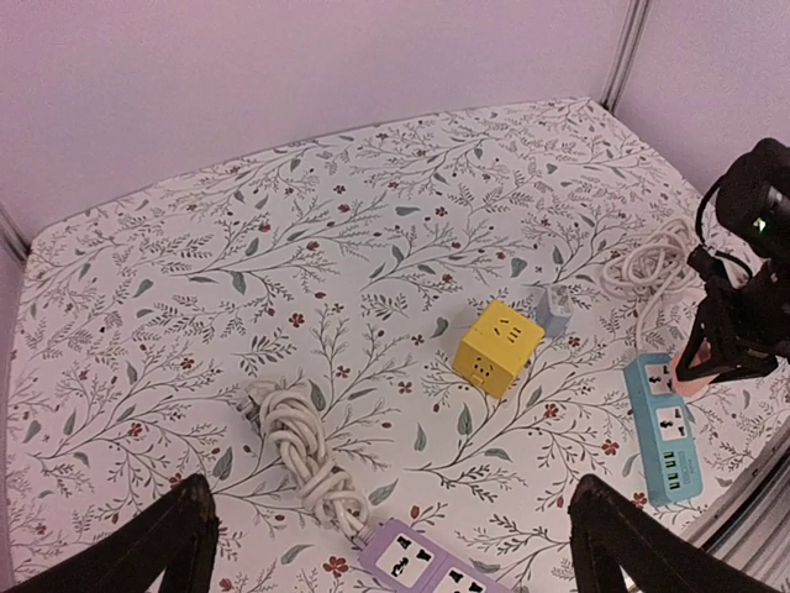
Which would a vertical shutter slit moving right-to-left across the frame expose first, the teal power strip seen at 668,447 or the purple power strip seen at 407,562? the teal power strip
Moving from the yellow cube seen at 498,346 to the teal power strip seen at 668,447, does the horizontal pixel coordinate increase? yes
Ranking the objects by how close they appear to the image's bottom edge, closest first, does the yellow cube seen at 498,346 rank above the purple power strip seen at 407,562? no
